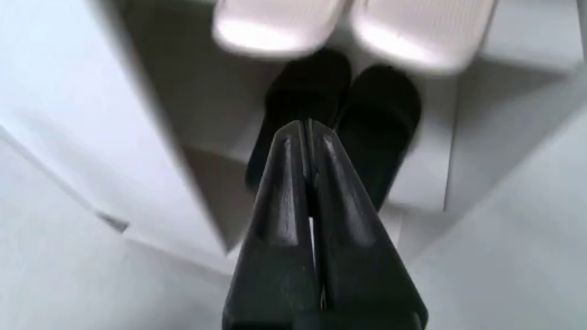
Which one's nearer, the point at (81, 329) or the point at (26, 163)? Format: JSON
Answer:
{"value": "point at (81, 329)"}
Can you measure the point at (45, 323) to the point at (81, 329)? Report lengths in mm. Format: JSON
Answer:
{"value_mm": 81}
what is distance of the point at (110, 262) to the camera
Report lengths in mm. Format: JSON
Answer:
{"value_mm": 804}
Please tell me the depth of the point at (0, 147) as seen from the camera. Report lengths in mm. Format: JSON
Answer:
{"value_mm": 990}
